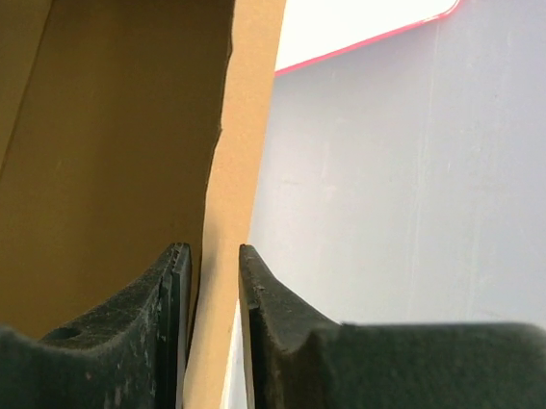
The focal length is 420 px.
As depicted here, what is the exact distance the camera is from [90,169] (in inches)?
8.76

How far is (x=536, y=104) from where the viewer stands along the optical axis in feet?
1.672

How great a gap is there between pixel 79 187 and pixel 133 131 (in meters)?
0.044

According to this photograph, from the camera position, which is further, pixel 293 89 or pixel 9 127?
pixel 293 89

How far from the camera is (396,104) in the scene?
1.878 feet

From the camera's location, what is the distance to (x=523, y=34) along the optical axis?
20.45 inches

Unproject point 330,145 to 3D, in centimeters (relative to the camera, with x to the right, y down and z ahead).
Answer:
(8.0, -8.4, 60.6)

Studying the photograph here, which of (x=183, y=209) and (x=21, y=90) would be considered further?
(x=21, y=90)

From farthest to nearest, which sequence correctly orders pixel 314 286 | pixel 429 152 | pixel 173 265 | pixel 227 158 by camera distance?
pixel 314 286
pixel 429 152
pixel 227 158
pixel 173 265

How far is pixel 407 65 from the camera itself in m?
0.569

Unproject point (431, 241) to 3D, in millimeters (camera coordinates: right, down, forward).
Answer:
(197, 46, 547)

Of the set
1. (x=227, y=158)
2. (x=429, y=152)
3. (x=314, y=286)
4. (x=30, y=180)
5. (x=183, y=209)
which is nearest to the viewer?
(x=227, y=158)

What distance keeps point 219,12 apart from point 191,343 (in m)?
0.164

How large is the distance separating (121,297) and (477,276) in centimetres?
51.8

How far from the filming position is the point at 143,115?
21.9 centimetres

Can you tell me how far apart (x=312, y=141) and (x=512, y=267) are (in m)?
0.293

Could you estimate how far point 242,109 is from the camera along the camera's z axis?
177mm

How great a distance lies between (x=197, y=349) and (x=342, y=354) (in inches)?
4.83

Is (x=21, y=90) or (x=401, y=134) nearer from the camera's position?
(x=21, y=90)

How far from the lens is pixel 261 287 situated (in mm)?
101

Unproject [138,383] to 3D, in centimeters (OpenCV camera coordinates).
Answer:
(-2.4, 3.2, 7.3)

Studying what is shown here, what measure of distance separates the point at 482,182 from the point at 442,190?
4.5cm

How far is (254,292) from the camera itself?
0.321 feet
